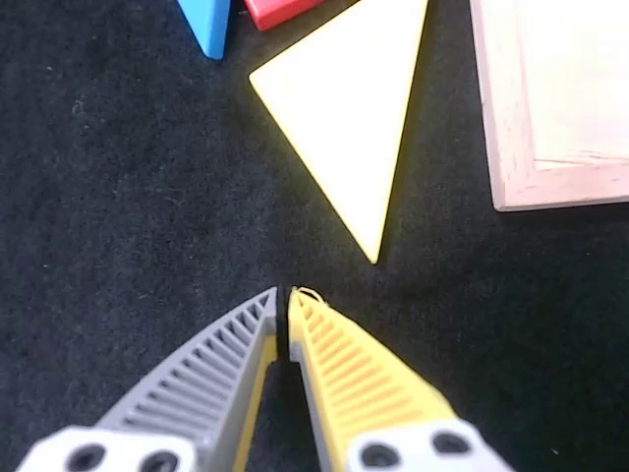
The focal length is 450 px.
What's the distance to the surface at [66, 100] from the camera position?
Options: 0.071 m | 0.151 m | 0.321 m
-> 0.151 m
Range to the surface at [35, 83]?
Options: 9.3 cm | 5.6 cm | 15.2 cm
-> 15.2 cm
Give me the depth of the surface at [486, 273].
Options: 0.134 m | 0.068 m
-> 0.134 m
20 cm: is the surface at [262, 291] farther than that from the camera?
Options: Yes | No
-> No
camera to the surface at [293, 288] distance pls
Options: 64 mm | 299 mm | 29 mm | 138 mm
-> 138 mm
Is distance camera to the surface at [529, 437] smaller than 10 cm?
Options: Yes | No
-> No
